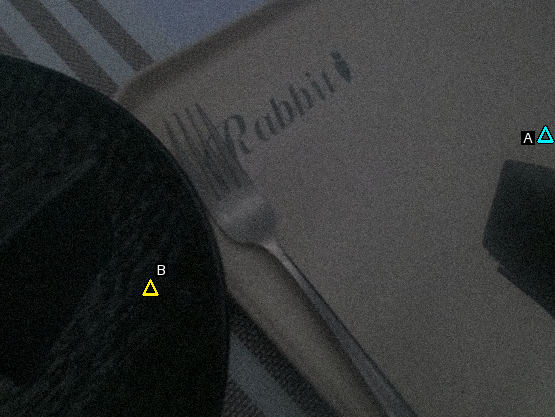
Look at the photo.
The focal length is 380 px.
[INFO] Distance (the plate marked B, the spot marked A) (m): 0.230
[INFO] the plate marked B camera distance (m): 0.131
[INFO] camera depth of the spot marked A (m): 0.219
